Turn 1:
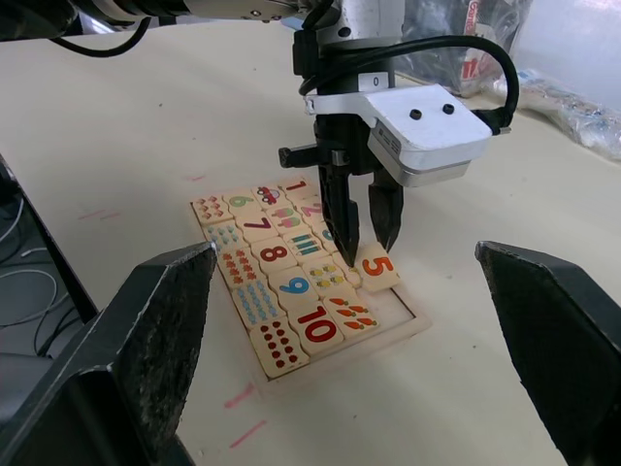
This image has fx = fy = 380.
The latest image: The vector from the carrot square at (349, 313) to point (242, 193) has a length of 159 millimetres.
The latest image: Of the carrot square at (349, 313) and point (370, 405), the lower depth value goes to point (370, 405).
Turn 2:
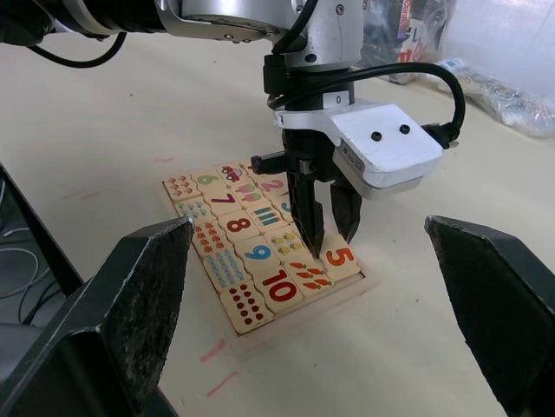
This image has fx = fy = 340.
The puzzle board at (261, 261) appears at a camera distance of 273 millimetres.
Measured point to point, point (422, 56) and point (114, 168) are 543 millimetres apart.
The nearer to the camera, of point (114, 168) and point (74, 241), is point (74, 241).
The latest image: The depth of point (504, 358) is 68 millimetres.
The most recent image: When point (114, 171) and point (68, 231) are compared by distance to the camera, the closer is point (68, 231).
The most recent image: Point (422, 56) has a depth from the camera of 594 millimetres.
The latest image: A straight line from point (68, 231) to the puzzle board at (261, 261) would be 167 millimetres long.
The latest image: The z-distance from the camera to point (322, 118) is 196 millimetres.
